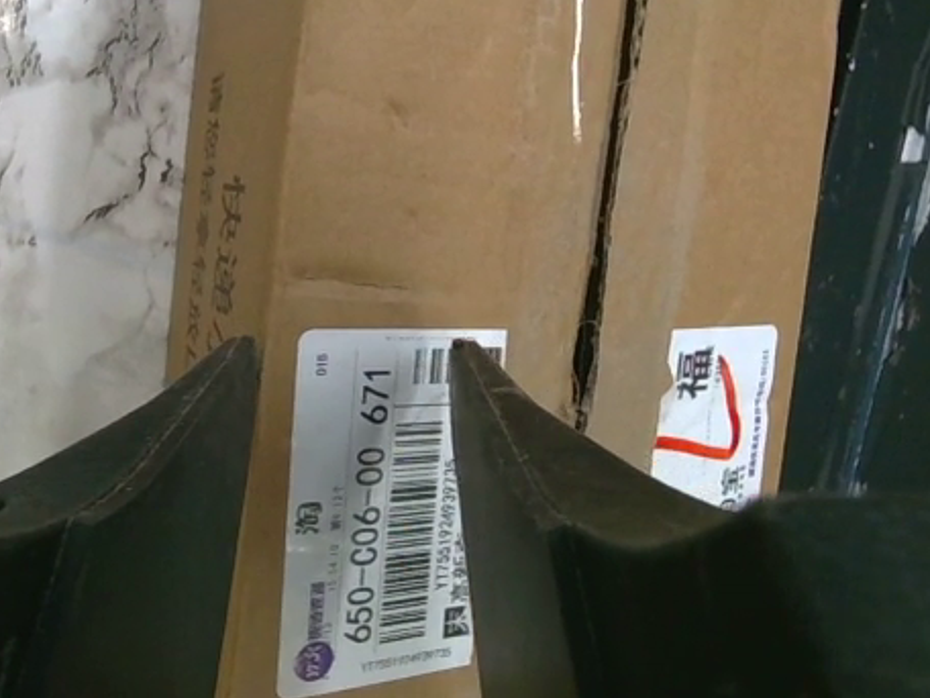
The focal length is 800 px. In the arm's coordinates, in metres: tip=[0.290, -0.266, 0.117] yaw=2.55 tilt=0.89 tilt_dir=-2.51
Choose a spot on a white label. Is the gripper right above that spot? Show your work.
White label: at (376, 586)
Going straight down, the gripper lands at: (340, 354)
Offset right in the picture ≈ 0.008 m
Offset up in the picture ≈ -0.049 m
Picture right, in the arm's axes = (cos(yaw), sin(yaw)) = (cos(2.55), sin(2.55)) = (-0.830, 0.558)
Picture up, in the arm's axes = (-sin(yaw), cos(yaw)) = (-0.558, -0.830)
Move = offset right × picture right + offset up × picture up = 0.008 × (-0.830, 0.558) + (-0.049) × (-0.558, -0.830) = (0.021, 0.045) m
Target = tip + move = (0.290, -0.266) + (0.021, 0.045) = (0.311, -0.221) m
Distance to move = √(0.021² + 0.045²) = 0.050 m
Lined up (within 0.02 m)? 0.050 ≥ 0.02, so no
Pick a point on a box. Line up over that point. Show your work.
Box: at (494, 70)
Going straight down, the gripper lands at: (340, 354)
Offset right in the picture ≈ 0.033 m
Offset up in the picture ≈ 0.056 m
Picture right, in the arm's axes = (cos(yaw), sin(yaw)) = (cos(2.55), sin(2.55)) = (-0.830, 0.558)
Picture up, in the arm's axes = (-sin(yaw), cos(yaw)) = (-0.558, -0.830)
Move = offset right × picture right + offset up × picture up = 0.033 × (-0.830, 0.558) + 0.056 × (-0.558, -0.830) = (-0.059, -0.028) m
Target = tip + move = (0.290, -0.266) + (-0.059, -0.028) = (0.231, -0.294) m
Distance to move = √((-0.059)² + (-0.028)²) = 0.065 m
Lined up before moving (within 0.02 m)? 0.065 ≥ 0.02, so no
